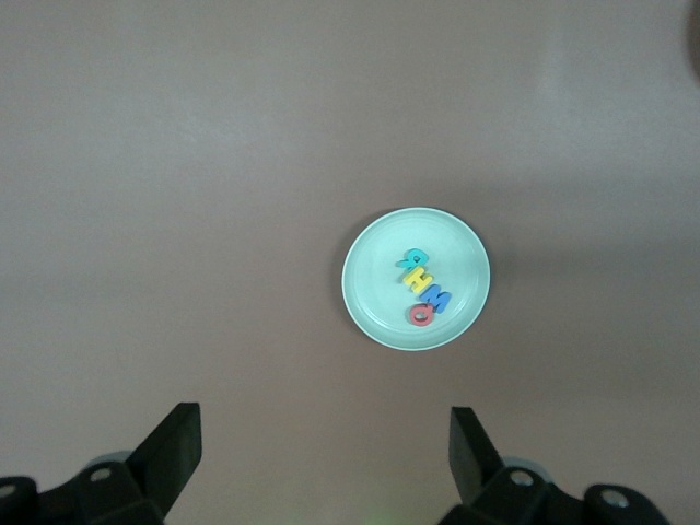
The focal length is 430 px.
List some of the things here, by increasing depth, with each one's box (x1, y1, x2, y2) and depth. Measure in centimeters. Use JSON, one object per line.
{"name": "blue letter", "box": [420, 284, 452, 313], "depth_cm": 59.1}
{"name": "light turquoise plate", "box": [341, 208, 490, 351], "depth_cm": 59.7}
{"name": "red letter", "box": [409, 304, 433, 327], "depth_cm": 59.9}

